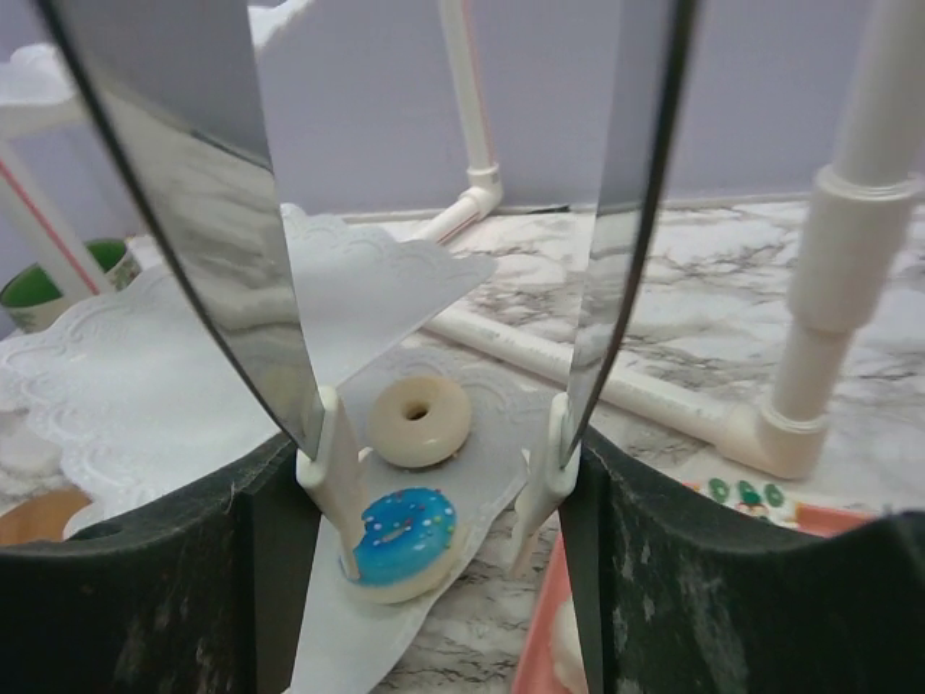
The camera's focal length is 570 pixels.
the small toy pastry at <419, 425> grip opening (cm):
6.7
